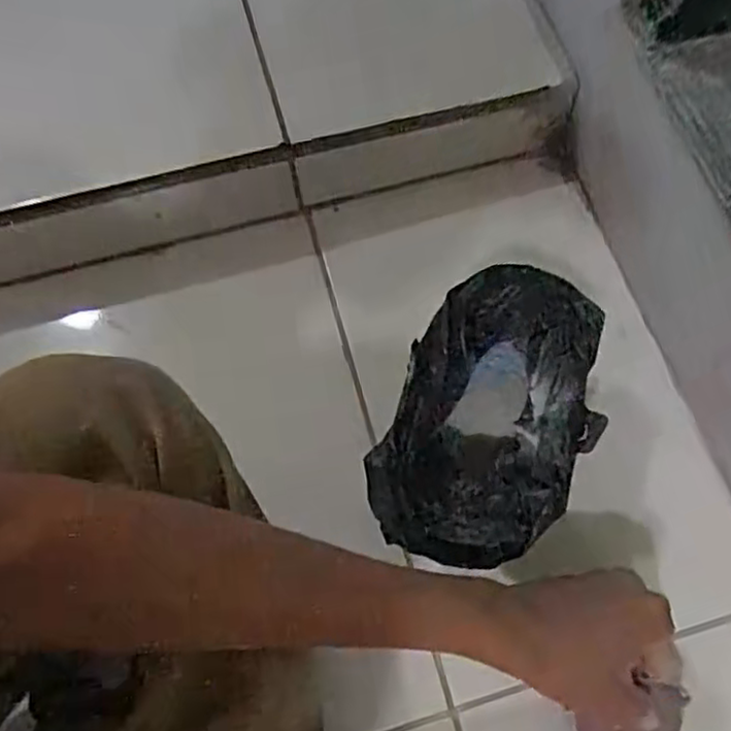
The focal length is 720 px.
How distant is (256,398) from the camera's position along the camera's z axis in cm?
71.9

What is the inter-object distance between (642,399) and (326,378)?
0.293 meters

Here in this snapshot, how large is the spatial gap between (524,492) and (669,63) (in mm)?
300

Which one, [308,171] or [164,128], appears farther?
[308,171]

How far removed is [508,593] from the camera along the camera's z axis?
15.10 inches

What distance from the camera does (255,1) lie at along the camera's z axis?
18.41 inches

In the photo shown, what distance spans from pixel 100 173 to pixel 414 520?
30.9 cm

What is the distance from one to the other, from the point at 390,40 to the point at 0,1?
0.378 meters

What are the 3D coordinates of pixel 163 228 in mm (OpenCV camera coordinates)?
(-166, -113, 610)

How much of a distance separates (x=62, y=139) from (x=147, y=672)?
302mm

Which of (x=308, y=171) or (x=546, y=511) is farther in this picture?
(x=308, y=171)

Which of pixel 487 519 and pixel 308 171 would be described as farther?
pixel 308 171

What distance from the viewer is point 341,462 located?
76.8 cm

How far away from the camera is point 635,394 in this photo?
0.555 metres

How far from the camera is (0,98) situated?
0.405m

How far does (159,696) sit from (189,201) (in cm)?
38.2

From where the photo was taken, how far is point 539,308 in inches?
18.14

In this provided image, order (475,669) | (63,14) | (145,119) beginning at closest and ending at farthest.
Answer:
1. (63,14)
2. (145,119)
3. (475,669)

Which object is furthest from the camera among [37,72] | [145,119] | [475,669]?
[475,669]

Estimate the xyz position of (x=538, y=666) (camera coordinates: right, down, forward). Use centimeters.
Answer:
(9.1, 15.8, 37.5)

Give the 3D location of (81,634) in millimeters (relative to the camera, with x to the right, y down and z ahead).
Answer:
(-120, 114, 317)

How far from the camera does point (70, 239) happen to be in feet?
1.977

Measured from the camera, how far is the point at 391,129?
0.568 metres
